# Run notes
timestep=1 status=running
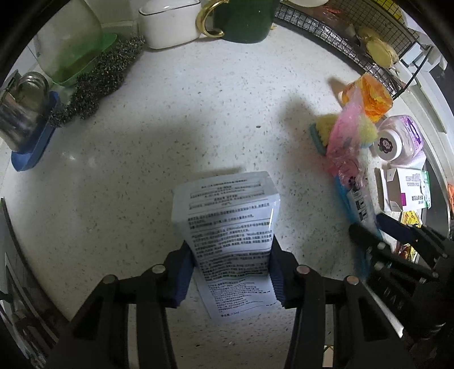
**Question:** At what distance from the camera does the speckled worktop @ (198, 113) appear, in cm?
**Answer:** 16.1cm

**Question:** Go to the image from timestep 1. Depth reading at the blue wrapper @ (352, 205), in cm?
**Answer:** 14.3cm

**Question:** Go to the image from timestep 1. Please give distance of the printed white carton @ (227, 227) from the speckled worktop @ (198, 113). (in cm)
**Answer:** 12.6cm

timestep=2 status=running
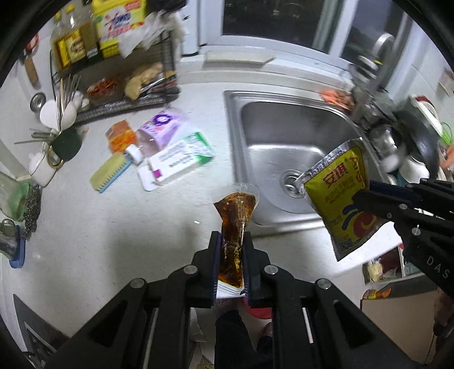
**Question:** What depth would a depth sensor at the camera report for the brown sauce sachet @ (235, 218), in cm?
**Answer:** 10.9cm

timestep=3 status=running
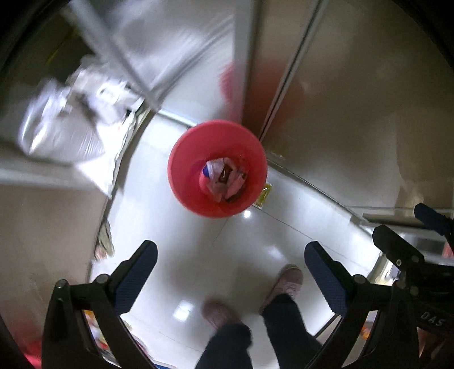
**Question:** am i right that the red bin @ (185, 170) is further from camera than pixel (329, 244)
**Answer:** No

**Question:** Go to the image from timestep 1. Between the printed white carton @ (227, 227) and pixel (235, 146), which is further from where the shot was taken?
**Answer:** Pixel (235, 146)

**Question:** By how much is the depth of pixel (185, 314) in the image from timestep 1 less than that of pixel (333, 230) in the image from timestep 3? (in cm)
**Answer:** 46.5cm

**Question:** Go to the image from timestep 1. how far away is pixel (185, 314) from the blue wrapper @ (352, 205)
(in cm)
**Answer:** 18.9cm

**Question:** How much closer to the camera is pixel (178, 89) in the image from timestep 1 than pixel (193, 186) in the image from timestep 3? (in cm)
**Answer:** 37.5cm

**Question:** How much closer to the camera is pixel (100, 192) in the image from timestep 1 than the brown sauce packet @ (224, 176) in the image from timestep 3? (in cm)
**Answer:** 41.9cm

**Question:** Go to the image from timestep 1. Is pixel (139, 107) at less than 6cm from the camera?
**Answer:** No

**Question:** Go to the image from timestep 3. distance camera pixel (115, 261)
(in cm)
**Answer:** 58.4cm

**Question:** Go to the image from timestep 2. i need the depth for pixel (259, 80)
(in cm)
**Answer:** 47.5cm

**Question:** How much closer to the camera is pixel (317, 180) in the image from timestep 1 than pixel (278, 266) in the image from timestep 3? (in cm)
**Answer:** 42.3cm

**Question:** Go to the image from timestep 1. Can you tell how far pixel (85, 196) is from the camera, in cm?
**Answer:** 13.3cm

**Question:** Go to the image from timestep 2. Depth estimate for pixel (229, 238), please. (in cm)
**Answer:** 10.6cm

